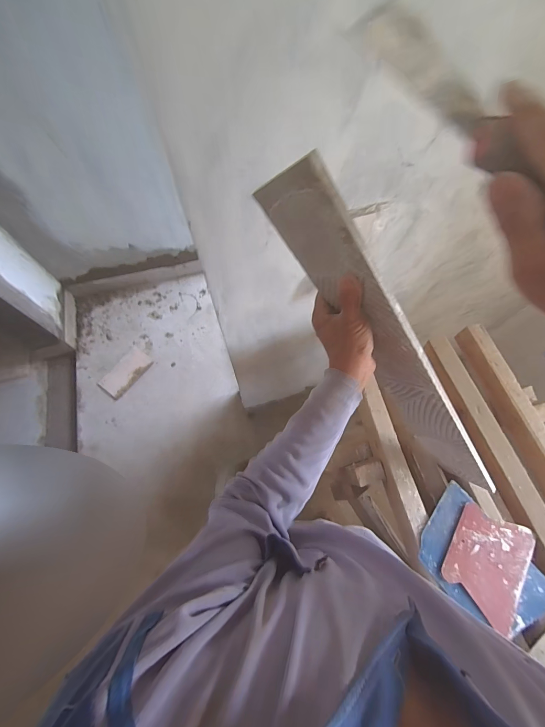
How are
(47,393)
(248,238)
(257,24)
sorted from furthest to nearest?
(47,393), (248,238), (257,24)

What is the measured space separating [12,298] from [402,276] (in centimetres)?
145.3

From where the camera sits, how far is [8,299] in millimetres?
1179

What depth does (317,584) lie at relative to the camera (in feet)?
0.749

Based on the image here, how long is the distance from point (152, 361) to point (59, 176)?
2.731ft

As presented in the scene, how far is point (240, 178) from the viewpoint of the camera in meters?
0.380

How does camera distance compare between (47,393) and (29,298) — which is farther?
(47,393)

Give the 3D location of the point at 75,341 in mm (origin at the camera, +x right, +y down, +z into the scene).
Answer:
(-1032, -117, 1551)

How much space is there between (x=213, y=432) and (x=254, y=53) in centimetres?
129.5

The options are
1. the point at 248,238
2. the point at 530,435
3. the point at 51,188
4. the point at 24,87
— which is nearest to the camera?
the point at 248,238

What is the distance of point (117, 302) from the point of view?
165.8cm

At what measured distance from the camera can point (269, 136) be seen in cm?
34.5

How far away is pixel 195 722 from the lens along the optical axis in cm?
13.8

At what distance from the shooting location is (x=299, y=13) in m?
0.260

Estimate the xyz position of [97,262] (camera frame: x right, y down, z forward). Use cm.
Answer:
(-89.2, -51.3, 150.4)

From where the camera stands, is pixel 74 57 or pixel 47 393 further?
pixel 47 393

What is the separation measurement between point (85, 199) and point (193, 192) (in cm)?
126.3

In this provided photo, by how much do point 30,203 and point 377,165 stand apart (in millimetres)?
1400

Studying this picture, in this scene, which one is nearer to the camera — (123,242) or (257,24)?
(257,24)

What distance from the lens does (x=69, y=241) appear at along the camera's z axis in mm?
1371

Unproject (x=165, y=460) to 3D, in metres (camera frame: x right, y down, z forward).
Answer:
(-0.463, 0.420, 1.284)

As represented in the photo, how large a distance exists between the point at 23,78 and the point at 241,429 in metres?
1.431

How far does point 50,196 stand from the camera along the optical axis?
47.17 inches
